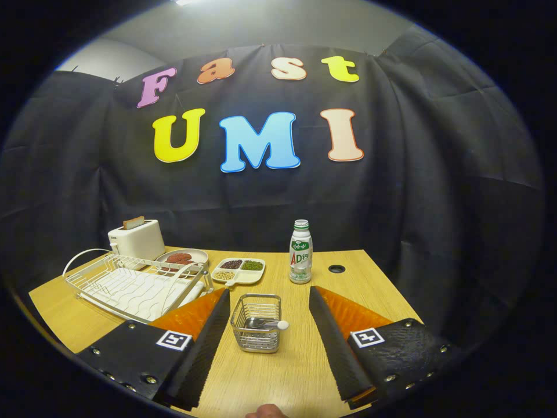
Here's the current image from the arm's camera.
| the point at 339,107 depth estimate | 74 centimetres. |
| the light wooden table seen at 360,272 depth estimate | 53 centimetres. |
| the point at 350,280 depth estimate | 48 centimetres. |
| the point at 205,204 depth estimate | 82 centimetres. |
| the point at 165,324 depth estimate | 7 centimetres. |
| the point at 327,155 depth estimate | 77 centimetres. |
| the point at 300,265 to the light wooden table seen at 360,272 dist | 21 centimetres. |
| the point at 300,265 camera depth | 48 centimetres. |
